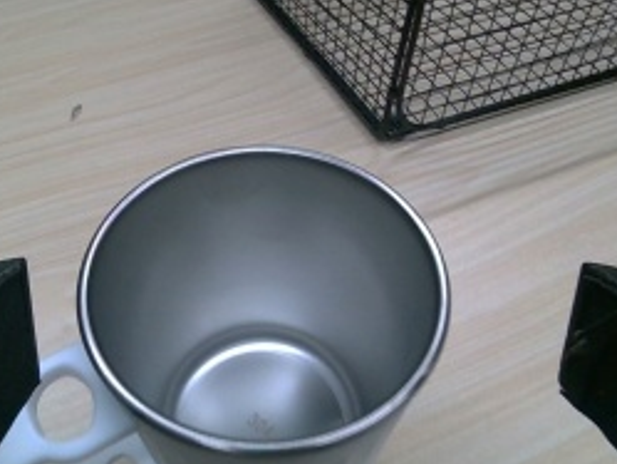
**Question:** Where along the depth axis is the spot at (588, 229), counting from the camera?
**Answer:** 277 millimeters

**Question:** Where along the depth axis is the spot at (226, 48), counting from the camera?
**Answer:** 370 millimeters

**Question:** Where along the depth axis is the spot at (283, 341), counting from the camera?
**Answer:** 176 millimeters

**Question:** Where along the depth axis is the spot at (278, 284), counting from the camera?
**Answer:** 168 millimeters

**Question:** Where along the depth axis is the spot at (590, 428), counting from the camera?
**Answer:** 212 millimeters

